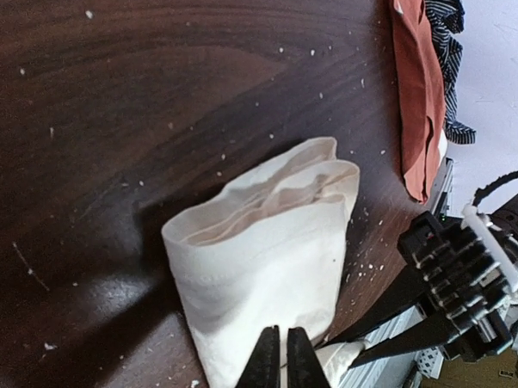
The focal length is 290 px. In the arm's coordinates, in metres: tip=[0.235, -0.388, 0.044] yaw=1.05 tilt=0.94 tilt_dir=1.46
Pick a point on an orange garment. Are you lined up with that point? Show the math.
Orange garment: pixel (419, 71)
Where the gripper would land if lowered vertically: (247, 319)
Error right in the picture ≈ 0.218 m
Error up in the picture ≈ 0.150 m
Picture right, in the arm's axes = (cos(yaw), sin(yaw)) = (cos(1.05), sin(1.05)) = (0.498, 0.867)
Picture up, in the arm's axes = (-sin(yaw), cos(yaw)) = (-0.867, 0.498)
Move = error right · picture right + error up · picture up = 0.218 · (0.498, 0.867) + 0.150 · (-0.867, 0.498) = (-0.021, 0.264) m
New position = tip + move = (0.235, -0.388) + (-0.021, 0.264) = (0.214, -0.124) m
Length of the move = √((-0.021)² + 0.264²) = 0.265 m
Lined up (within 0.02 m)? 0.265 ≥ 0.02, so no
